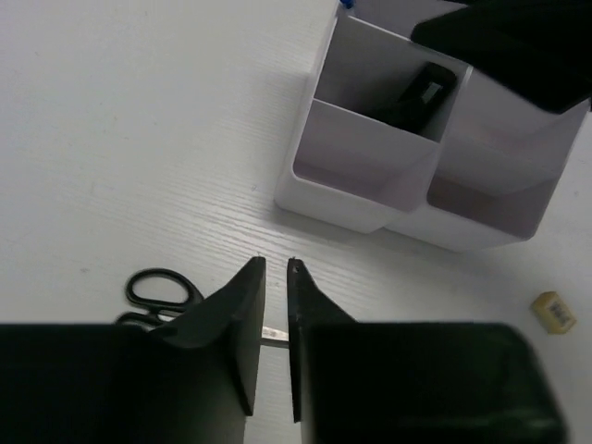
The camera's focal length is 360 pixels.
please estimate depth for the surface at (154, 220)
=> about 11.1 in
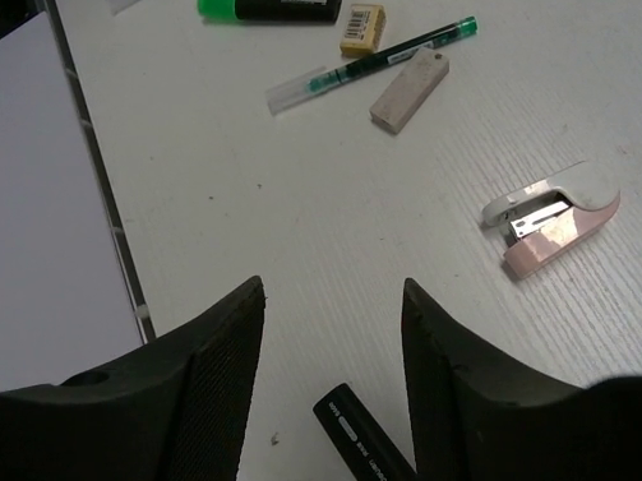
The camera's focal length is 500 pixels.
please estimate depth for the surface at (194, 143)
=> about 13.9 in
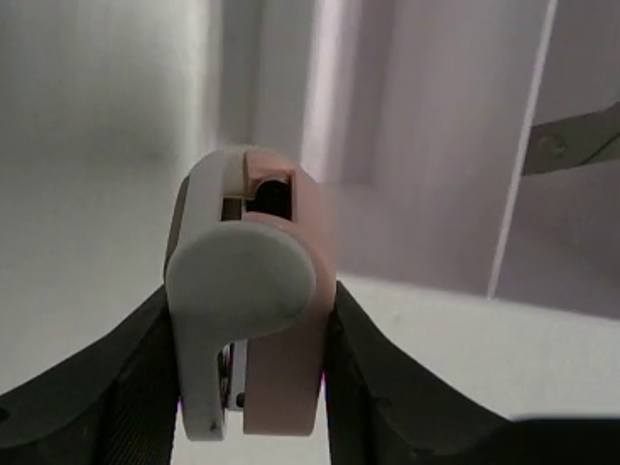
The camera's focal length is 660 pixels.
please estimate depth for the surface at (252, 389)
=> about 5.2 in
